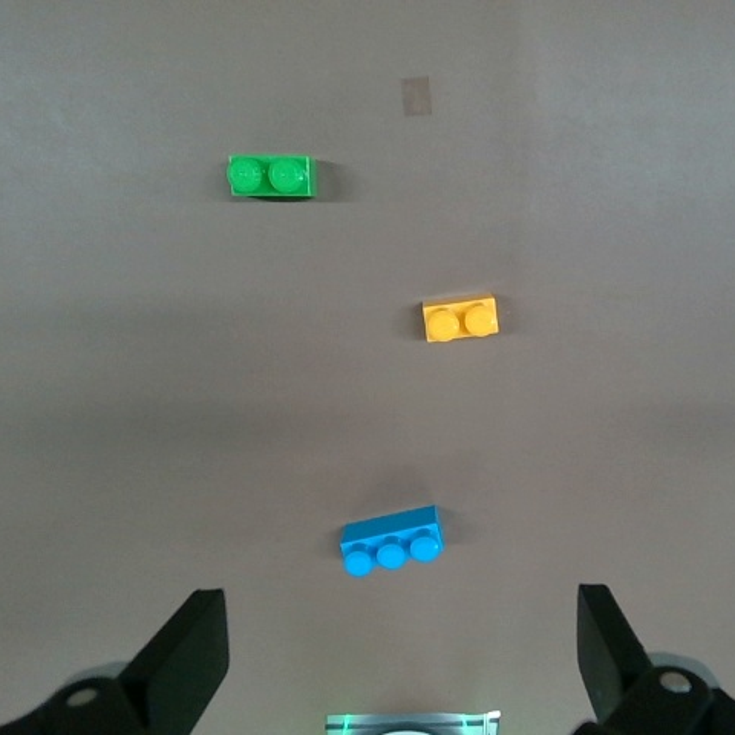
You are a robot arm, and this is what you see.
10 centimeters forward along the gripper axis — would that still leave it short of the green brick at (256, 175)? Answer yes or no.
Yes.
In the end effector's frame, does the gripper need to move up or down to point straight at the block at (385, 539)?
Down.
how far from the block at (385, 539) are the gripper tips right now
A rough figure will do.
41 centimeters.
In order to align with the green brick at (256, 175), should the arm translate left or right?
Left.
